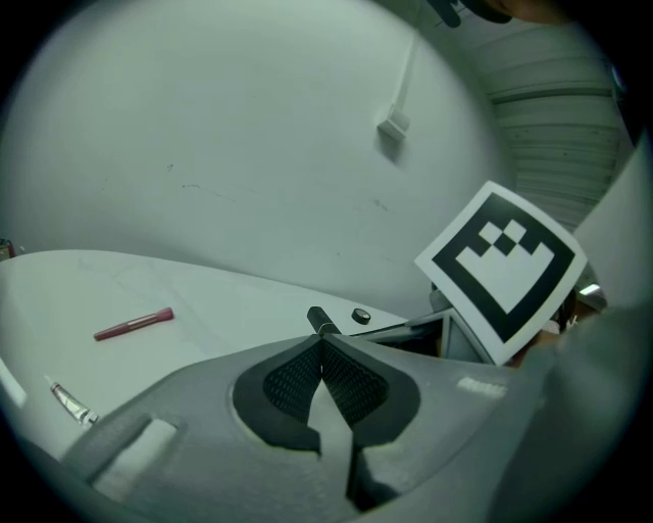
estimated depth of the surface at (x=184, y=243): 30.9 centimeters
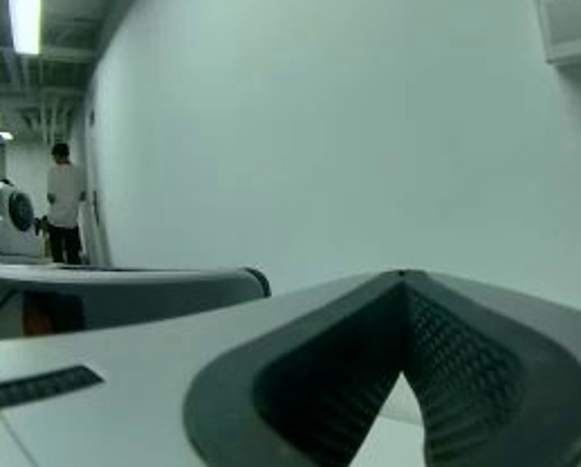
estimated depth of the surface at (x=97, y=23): 257.7 centimeters
